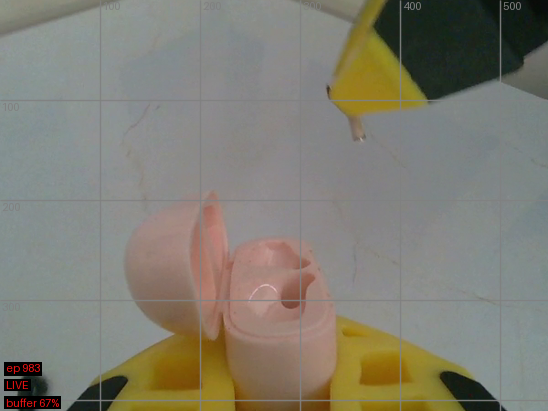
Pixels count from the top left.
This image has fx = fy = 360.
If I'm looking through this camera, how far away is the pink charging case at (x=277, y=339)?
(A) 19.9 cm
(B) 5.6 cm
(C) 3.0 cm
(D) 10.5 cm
B
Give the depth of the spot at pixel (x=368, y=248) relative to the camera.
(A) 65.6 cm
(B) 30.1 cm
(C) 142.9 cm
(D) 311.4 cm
B
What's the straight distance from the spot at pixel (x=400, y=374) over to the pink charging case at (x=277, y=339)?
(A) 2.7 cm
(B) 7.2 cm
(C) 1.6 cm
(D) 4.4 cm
A
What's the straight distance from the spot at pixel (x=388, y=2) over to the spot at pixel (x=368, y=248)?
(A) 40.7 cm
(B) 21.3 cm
B
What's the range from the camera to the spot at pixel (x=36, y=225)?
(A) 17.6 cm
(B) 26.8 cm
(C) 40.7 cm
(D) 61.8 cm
B
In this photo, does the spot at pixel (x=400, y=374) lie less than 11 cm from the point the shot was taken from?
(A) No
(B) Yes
B
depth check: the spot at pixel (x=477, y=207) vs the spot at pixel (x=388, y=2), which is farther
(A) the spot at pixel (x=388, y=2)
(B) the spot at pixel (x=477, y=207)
B
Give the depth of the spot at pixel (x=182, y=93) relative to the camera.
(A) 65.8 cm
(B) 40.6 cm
B
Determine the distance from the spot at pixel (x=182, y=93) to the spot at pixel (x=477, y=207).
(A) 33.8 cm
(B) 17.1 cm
A
